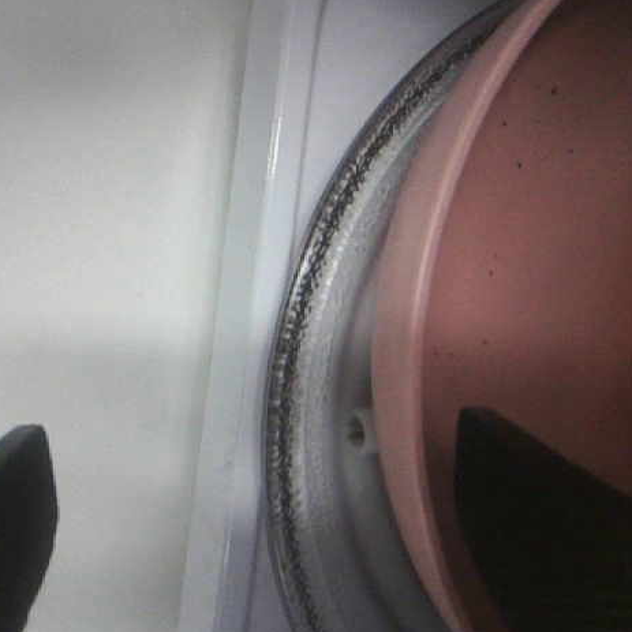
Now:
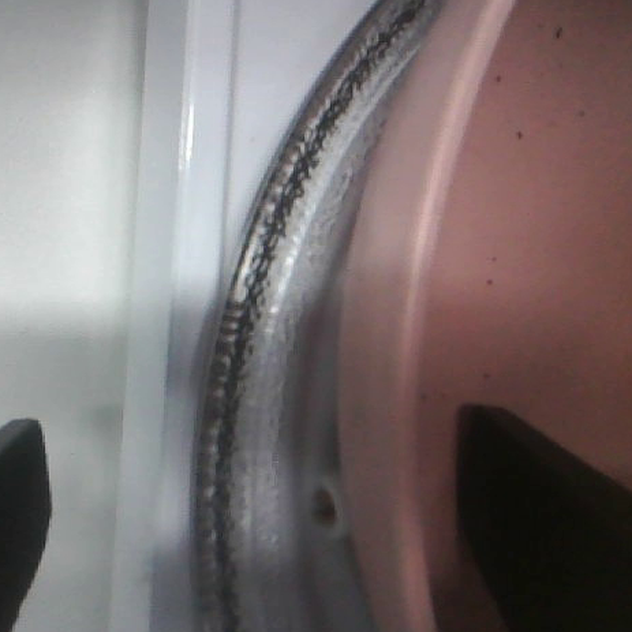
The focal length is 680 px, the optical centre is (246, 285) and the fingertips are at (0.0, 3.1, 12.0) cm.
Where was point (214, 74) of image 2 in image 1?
[297, 103]
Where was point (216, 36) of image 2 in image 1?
[300, 70]
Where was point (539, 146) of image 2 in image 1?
[536, 174]
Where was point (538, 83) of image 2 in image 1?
[535, 128]
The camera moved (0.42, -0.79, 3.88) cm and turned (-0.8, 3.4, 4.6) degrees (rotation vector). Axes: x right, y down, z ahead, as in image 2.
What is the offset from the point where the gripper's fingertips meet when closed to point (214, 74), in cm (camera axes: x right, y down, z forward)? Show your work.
In image 1: (297, 103)
Lens distortion: small, but there's too little parallax to triangulate reliably
Depth by eye ~ 11.9 cm
Right of the camera = (x - centre x) * depth / focal length = (214 - 246) * 11.9 / 680 = -0.6 cm
Down from the camera = (y - centre y) * depth / focal length = (74 - 285) * 11.9 / 680 = -3.7 cm
From the fingertips = (right, down, depth) - fingertips = (-0.6, -3.7, 11.9) - (0.0, 3.1, 12.0) = (-0.6, -6.8, -0.1) cm
Is that point where the fingertips would close? no
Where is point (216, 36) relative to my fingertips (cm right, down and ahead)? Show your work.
In image 1: (300, 70)
Lens distortion: small
With the camera's turn undone = (300, 70) rotated by (0.8, -3.4, -4.6) degrees = (242, 58)
Parallax in x = 242 - 216 = 26 px
Pixels from centre = 242 - 246 = -4 px
Depth = (focal length * move right - pixels from centre * move ahead) / parallax = (680 * 0.42 - (-4) * 3.88) / 26 = (285.6 - (-15.52)) / 26 = 301.12 / 26 = 11.6 cm
Right of the camera = (x - centre x) * depth / focal length = (216 - 246) * 11.6 / 680 = -0.5 cm
Down from the camera = (y - centre y) * depth / focal length = (36 - 285) * 11.6 / 680 = -4.2 cm
From the fingertips = (right, down, depth) - fingertips = (-0.5, -4.2, 11.6) - (0.0, 3.1, 12.0) = (-0.5, -7.3, -0.4) cm
Is that point where the fingertips would close? no
